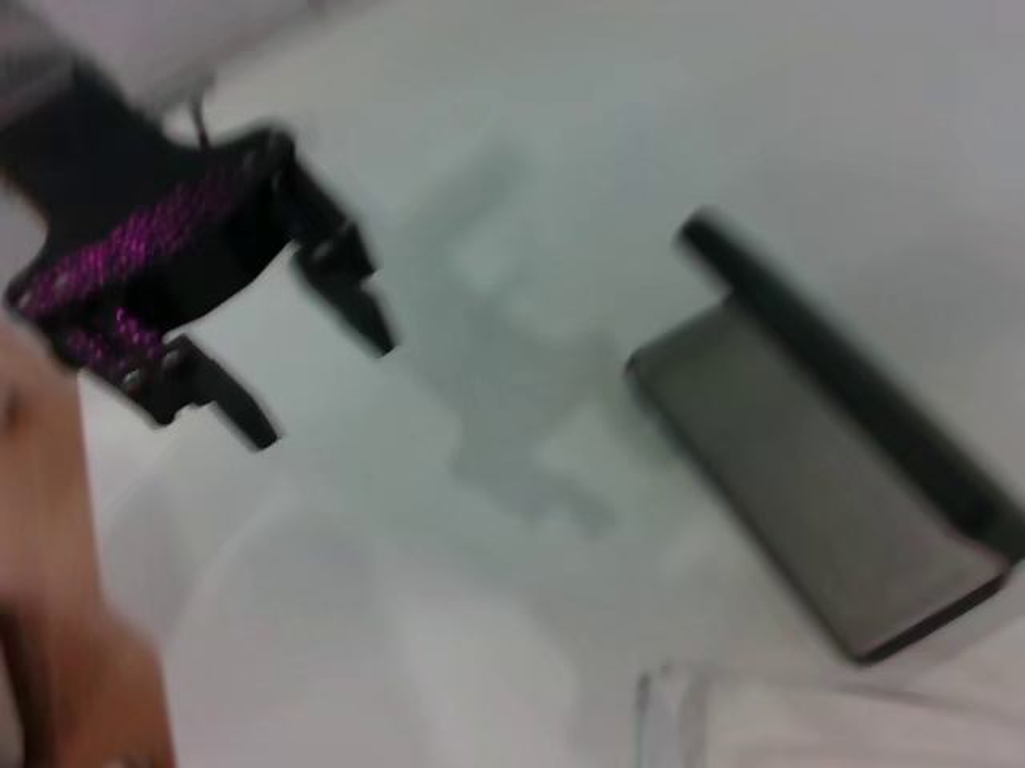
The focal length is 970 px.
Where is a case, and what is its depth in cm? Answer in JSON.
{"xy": [833, 498], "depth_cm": 38.2}
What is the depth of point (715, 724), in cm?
35.2
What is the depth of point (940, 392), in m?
0.398
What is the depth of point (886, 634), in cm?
35.0
